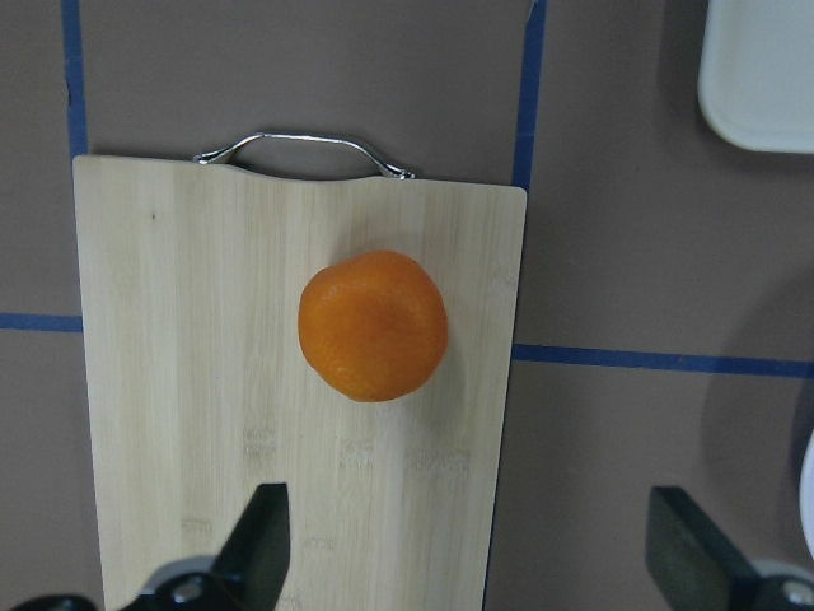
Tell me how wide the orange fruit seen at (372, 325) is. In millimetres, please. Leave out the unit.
64

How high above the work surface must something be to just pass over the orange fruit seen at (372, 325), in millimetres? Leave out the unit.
55

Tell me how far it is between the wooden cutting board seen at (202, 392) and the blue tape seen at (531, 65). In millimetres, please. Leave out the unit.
220

